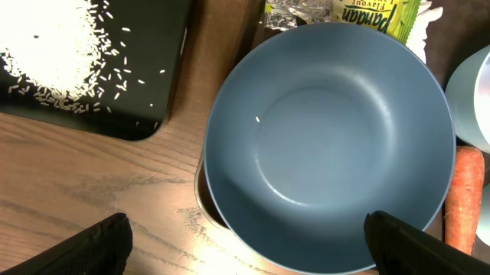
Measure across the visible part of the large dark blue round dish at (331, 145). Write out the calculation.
True span ~ 20.2 cm
Opposite edges: (226, 221), (430, 72)
Apparent span = sqrt((430 - 226)**2 + (221 - 72)**2) = 253 px
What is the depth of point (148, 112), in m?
0.236
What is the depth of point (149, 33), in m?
0.232
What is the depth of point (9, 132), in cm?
23.6
